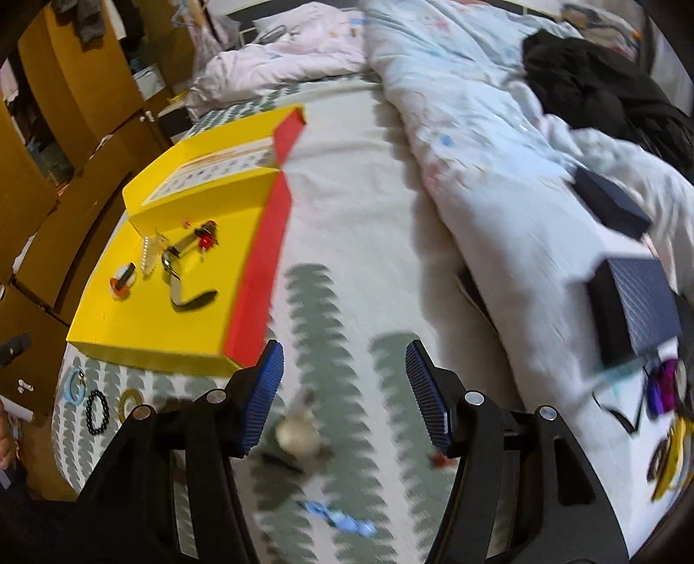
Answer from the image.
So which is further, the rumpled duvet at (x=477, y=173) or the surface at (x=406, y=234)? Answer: The surface at (x=406, y=234).
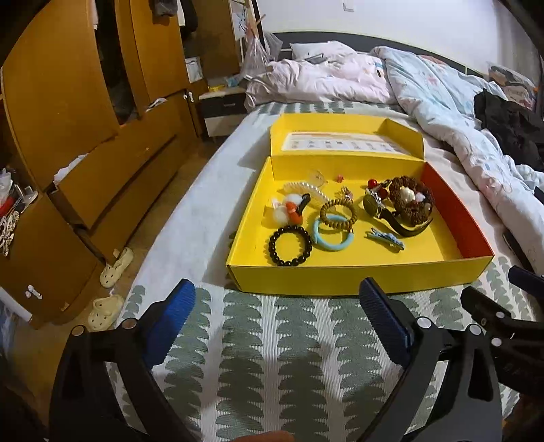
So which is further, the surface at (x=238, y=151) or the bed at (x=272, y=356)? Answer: The surface at (x=238, y=151).
